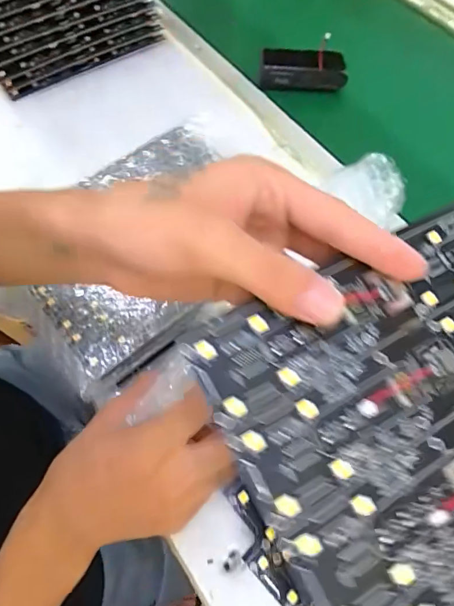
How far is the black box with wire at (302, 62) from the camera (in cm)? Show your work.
Endpoints: (257, 82), (344, 61)
Physical size ≈ 10.7 cm
Size in the image = √((344 − 257)² + (82 − 61)²) = 89 px
Focal length ≈ 400 px
Depth = focal length × physical size / size in the image = 400 × 10.7 / 89 = 48.1 cm
